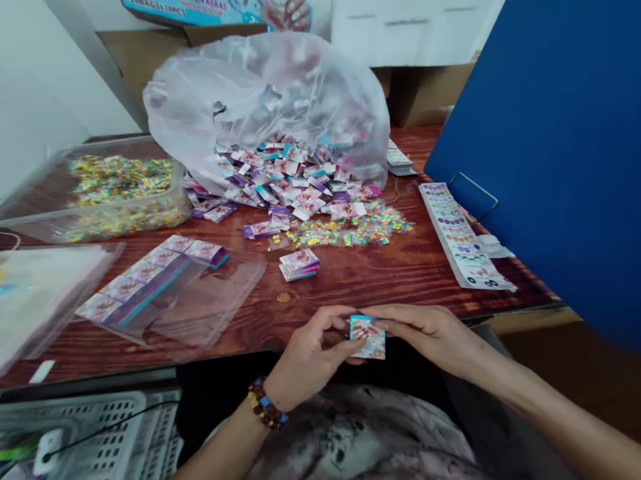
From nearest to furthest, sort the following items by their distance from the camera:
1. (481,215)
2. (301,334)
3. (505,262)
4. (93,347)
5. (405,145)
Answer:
1. (301,334)
2. (93,347)
3. (505,262)
4. (481,215)
5. (405,145)

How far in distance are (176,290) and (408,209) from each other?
1.813 feet

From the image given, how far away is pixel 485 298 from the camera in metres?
0.395

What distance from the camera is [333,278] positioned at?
0.417m

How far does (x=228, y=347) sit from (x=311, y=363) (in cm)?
15.7

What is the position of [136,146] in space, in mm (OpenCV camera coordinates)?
(-582, -393, 653)

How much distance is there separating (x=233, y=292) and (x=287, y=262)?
0.400 feet

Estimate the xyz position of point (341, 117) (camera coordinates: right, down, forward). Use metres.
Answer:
(0.047, -0.385, 0.518)

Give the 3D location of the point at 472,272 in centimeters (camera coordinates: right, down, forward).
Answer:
(25.2, 7.2, 39.7)

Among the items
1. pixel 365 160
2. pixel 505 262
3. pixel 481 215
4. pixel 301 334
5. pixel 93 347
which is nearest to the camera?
pixel 301 334

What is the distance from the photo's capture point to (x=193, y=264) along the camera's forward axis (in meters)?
0.442

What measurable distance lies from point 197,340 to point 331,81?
744 millimetres

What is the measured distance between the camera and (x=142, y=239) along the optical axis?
49.4cm

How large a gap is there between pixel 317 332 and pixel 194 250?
291 millimetres

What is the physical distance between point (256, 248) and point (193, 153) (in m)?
0.313

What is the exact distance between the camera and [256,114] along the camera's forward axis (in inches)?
22.16

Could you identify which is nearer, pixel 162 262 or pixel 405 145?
pixel 162 262

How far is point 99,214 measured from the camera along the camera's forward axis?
0.517 m

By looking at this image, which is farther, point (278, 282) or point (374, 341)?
point (278, 282)

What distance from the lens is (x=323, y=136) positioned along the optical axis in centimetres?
53.7

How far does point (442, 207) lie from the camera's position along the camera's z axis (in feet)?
1.693

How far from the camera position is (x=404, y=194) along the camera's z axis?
0.614 metres

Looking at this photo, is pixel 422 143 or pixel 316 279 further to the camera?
pixel 422 143
